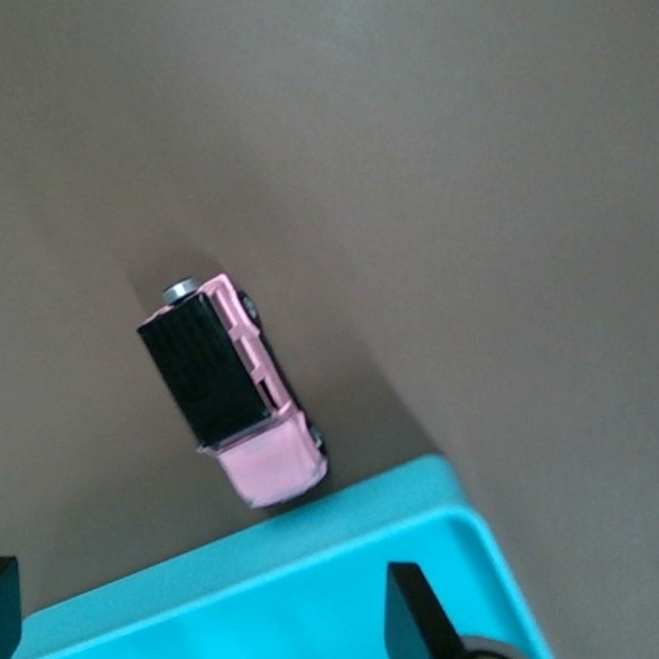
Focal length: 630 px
The gripper should line up with the pink jeep toy seen at (204, 339); which way should it move sideways?
Left.
Hey, the gripper's getting a bit close to the turquoise bin seen at (251, 633) — which way should it scoot sideways to back off?
Left.
To move away from the pink jeep toy seen at (204, 339), should the gripper go up or down in the image?
Down.
Vertically in the image, from the turquoise bin seen at (251, 633) to the pink jeep toy seen at (204, 339): up or down?
Up.
